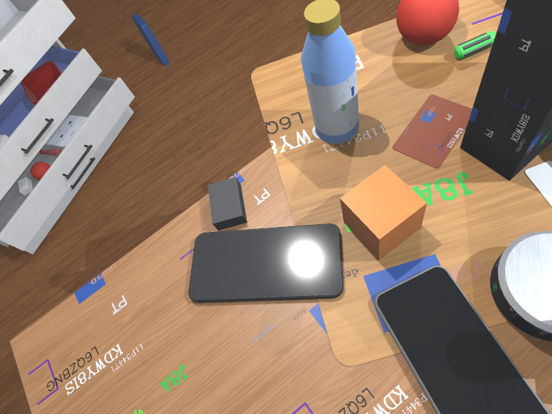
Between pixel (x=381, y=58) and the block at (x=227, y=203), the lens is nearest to the block at (x=227, y=203).
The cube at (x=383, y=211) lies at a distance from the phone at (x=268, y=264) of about 12 centimetres.
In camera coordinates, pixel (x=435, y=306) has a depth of 34 centimetres.
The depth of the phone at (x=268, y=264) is 39 centimetres.
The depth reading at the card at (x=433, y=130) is 43 centimetres.
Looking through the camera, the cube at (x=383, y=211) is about 35 centimetres away.
